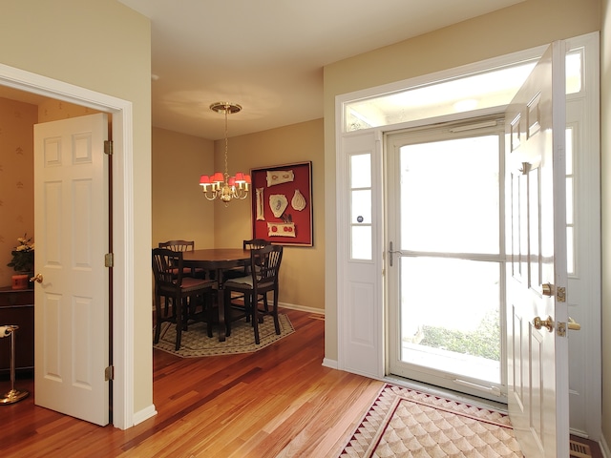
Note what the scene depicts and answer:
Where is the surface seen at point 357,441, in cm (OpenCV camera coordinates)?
(32, 129, 200)

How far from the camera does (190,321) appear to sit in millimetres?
4332

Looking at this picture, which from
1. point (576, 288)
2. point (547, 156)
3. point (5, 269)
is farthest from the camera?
point (5, 269)

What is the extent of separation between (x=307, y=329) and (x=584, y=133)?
3.26m

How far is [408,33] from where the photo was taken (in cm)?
251

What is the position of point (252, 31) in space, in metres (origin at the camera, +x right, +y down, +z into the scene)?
(-0.40, -1.50, 2.49)

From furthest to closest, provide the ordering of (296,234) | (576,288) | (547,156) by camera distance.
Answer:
(296,234) > (576,288) > (547,156)

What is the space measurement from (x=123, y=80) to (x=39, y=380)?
2192mm

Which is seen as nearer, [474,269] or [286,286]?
[474,269]

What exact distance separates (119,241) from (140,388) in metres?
1.00

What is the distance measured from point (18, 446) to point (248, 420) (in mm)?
1334

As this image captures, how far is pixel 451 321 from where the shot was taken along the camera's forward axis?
2.67 m

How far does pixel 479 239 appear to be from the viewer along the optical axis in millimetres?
2486

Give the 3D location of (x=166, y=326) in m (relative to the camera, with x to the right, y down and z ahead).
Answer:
(-1.79, 1.26, 4.21)

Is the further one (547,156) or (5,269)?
(5,269)

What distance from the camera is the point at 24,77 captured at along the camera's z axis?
5.42ft

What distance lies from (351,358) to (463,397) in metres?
0.91

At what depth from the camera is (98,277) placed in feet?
6.97

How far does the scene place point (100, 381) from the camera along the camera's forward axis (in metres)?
2.13

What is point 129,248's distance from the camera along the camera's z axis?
6.98 feet

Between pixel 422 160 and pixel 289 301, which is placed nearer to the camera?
pixel 422 160

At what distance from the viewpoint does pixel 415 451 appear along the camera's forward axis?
1.90 meters

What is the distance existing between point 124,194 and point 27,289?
1.58 meters
